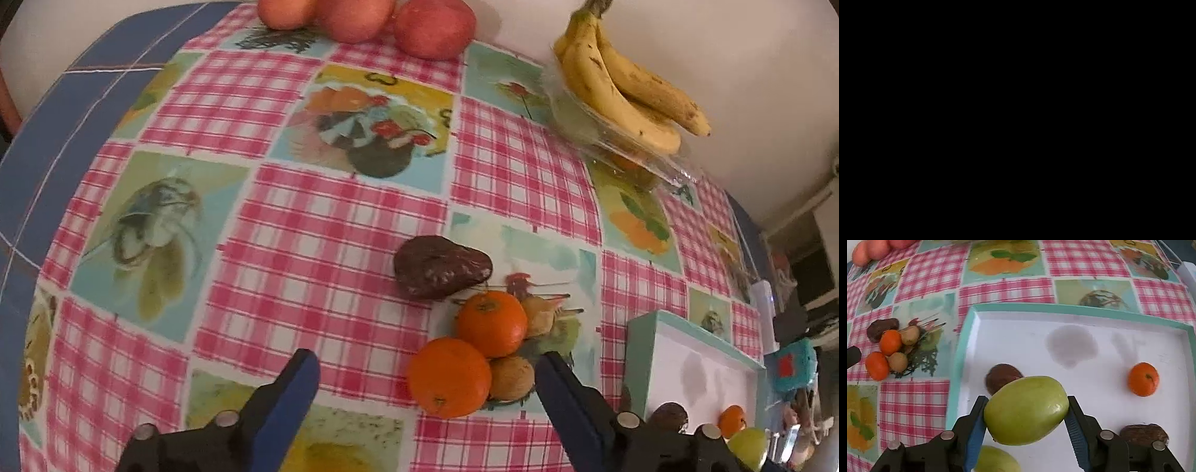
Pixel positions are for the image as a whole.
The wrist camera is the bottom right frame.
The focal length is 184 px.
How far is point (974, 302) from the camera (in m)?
0.227
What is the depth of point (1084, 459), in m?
0.070
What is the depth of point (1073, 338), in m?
0.204
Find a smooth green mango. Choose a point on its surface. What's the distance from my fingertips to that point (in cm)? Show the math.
Where the fingertips would meet: pixel (1026, 404), depth ≈ 12.9 cm
Smooth green mango: pixel (1026, 410), depth ≈ 9.4 cm
Forward = object depth - fingertip depth = 9.4 - 12.9 = -3.5 cm
Right of the fingertips ≈ 0.0 cm
Down from the fingertips ≈ -0.6 cm
Distance = √(forward² + right² + down²) = √((-3.5)² + 0.0² + (-0.6)²) = 3.6 cm
